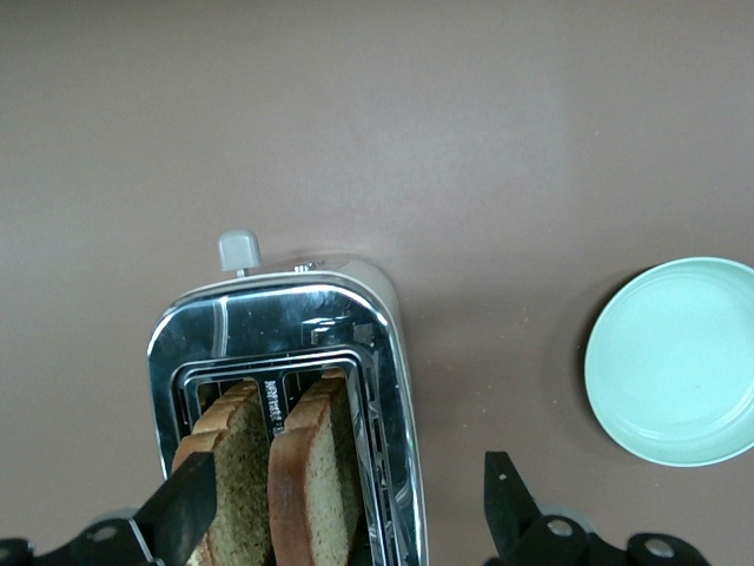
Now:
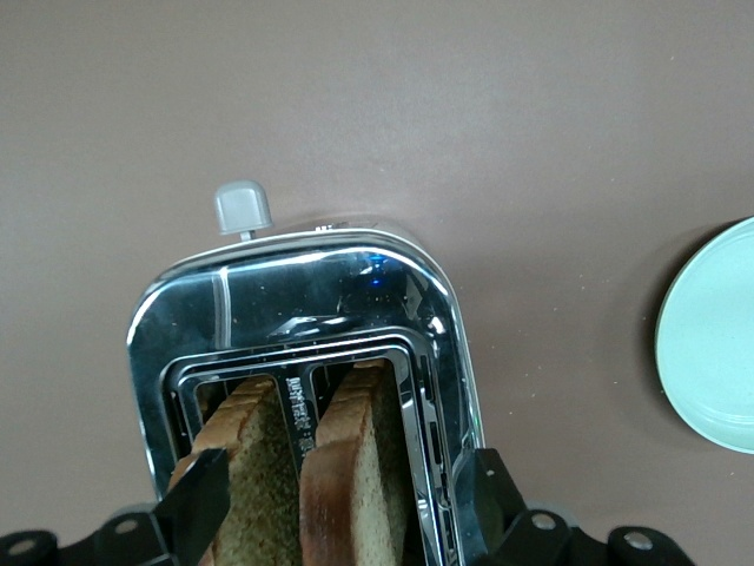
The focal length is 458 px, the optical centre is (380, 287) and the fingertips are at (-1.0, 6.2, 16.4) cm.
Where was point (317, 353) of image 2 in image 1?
[289, 363]
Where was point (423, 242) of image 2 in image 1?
[390, 277]
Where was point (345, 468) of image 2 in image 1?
[303, 446]
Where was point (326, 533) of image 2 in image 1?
[286, 490]
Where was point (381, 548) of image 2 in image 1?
[332, 514]
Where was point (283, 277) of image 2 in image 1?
[265, 306]
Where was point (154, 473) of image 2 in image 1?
[162, 452]
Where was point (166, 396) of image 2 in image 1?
[174, 393]
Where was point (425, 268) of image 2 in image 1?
[372, 304]
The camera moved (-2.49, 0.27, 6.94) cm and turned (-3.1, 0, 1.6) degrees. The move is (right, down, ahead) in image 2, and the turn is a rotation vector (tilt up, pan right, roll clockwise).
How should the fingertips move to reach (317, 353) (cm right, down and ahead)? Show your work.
Match in image 1: (289, 363)
Lens distortion: small
With the camera's turn undone = (289, 363) rotated by (3.1, 0, -1.6) degrees = (291, 340)
Disparity in x = 291 - 317 = -26 px
Pixels from centre = 291 - 380 = -89 px
Depth = (focal length * move right - pixels from centre * move ahead) / disparity = (458 * (-2.49) - (-89) * 6.94) / (-26) = (-1140.42 - (-617.66)) / (-26) = -522.76 / (-26) = 20.1 cm
Right of the camera = (x - centre x) * depth / focal length = (317 - 380) * 20.1 / 458 = -2.8 cm
Down from the camera = (y - centre y) * depth / focal length = (353 - 287) * 20.1 / 458 = 2.9 cm
Offset = (right, down, depth) - fingertips = (-2.8, 2.9, 20.1) - (-1.0, 6.2, 16.4) = (-1.8, -3.3, 3.7) cm
Would closing now pinch that exact spot? no
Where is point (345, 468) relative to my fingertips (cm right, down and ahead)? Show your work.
Match in image 1: (303, 446)
Lens distortion: small
With the camera's turn undone = (303, 446) rotated by (3.1, 0, -1.6) degrees = (308, 421)
Disparity in y = 421 - 468 = -47 px
Pixels from centre = 421 - 287 = 134 px
Depth = (focal length * move down - pixels from centre * move ahead) / disparity = (458 * 0.27 - 134 * 6.94) / (-47) = (123.66 - 929.96) / (-47) = -806.3 / (-47) = 17.2 cm
Right of the camera = (x - centre x) * depth / focal length = (345 - 380) * 17.2 / 458 = -1.3 cm
Down from the camera = (y - centre y) * depth / focal length = (468 - 287) * 17.2 / 458 = 6.8 cm
Offset = (right, down, depth) - fingertips = (-1.3, 6.8, 17.2) - (-1.0, 6.2, 16.4) = (-0.3, 0.6, 0.8) cm
Would closing now pinch that exact spot? maybe
